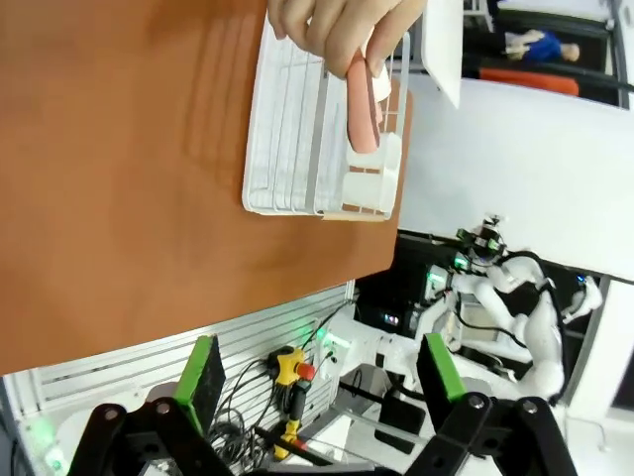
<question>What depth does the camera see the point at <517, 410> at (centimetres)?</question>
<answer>Estimated at 9.6 cm.</answer>
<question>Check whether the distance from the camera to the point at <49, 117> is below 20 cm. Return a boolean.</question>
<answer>false</answer>
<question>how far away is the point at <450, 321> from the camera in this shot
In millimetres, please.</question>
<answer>That's 2752 mm.</answer>
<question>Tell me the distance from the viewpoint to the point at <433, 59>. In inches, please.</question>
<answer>Looks like 44.0 in.</answer>
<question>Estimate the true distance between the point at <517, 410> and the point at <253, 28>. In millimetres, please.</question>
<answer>About 586 mm apart.</answer>
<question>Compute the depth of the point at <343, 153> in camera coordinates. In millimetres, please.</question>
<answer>Approximately 760 mm.</answer>
